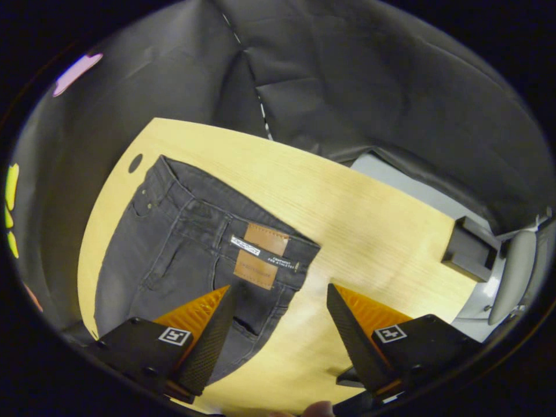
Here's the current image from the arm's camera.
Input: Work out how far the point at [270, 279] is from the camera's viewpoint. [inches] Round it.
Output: About 6 in.
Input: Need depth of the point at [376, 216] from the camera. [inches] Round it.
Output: 6 in from the camera.
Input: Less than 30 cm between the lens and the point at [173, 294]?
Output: yes
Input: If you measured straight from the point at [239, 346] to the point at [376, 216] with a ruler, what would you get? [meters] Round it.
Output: Just about 0.20 m.
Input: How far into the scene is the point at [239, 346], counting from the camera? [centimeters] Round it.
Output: Its depth is about 13 cm.
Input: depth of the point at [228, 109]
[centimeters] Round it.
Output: 66 cm or so.
